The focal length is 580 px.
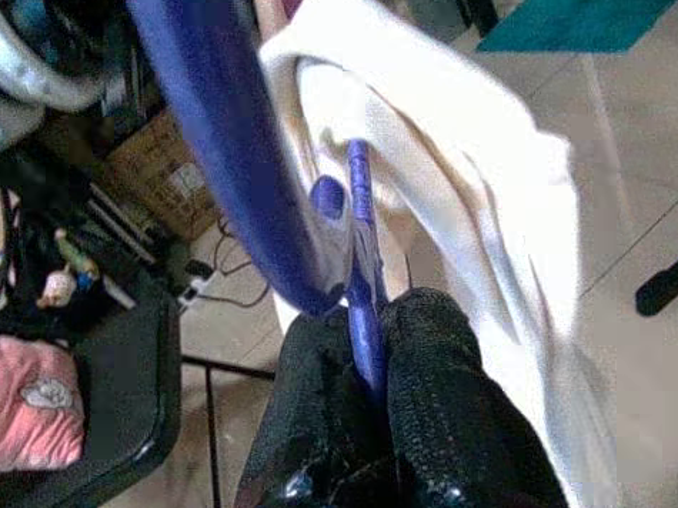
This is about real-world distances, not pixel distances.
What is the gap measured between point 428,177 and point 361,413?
80 mm

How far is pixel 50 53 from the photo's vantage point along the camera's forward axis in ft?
0.69

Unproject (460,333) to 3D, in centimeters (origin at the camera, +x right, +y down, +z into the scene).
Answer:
(1.6, 1.1, 7.6)

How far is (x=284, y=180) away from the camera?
0.06m

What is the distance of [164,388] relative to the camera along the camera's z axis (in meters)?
0.98

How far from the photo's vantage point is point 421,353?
71 millimetres

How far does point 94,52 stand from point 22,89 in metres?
0.04

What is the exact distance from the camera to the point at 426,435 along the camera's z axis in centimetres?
6.2

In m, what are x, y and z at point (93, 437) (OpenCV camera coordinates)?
(-0.420, 0.314, 0.979)

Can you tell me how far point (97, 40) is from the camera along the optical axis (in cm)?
20.8

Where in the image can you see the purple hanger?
(357,264)

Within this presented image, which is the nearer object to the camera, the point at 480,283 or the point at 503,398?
the point at 503,398

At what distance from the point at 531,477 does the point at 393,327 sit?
1.08 inches

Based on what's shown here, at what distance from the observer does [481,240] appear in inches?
5.46

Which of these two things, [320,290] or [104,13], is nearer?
[320,290]

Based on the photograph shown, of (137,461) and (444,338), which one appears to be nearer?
(444,338)

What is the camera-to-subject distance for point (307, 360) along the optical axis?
2.88 inches

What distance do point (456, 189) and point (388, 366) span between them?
0.07m
